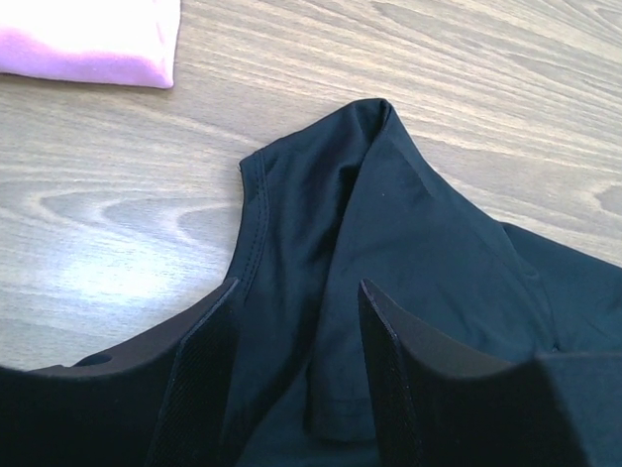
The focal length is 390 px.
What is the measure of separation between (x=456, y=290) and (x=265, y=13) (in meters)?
0.206

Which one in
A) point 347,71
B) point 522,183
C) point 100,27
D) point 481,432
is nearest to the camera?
point 481,432

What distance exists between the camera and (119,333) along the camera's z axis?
186mm

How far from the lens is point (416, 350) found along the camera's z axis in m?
0.079

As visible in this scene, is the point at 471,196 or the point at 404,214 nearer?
the point at 404,214

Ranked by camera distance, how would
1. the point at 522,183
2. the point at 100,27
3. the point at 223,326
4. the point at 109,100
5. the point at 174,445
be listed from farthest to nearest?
the point at 522,183, the point at 109,100, the point at 100,27, the point at 223,326, the point at 174,445

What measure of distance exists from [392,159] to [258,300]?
0.375 ft

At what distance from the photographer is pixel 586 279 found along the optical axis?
266 millimetres

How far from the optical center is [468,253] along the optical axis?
24.0cm

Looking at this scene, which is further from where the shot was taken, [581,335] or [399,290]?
[581,335]

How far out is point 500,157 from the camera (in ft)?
0.895

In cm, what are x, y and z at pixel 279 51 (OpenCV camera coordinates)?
(-1.9, -11.1, 23.7)

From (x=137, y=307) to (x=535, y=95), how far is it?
12.25 inches

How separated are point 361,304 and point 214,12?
19.6 centimetres

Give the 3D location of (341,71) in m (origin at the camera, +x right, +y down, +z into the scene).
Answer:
(0.019, -0.103, 0.247)

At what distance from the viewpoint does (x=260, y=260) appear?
20.8 cm

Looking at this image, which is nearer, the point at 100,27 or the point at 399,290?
the point at 100,27

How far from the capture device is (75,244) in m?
0.187

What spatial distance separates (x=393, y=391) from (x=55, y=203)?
0.184 m

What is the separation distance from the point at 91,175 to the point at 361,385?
178mm

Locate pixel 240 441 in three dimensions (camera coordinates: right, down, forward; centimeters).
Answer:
(-3.5, 10.3, 19.0)

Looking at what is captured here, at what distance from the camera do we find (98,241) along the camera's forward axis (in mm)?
190

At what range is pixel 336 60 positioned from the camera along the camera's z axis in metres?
0.247
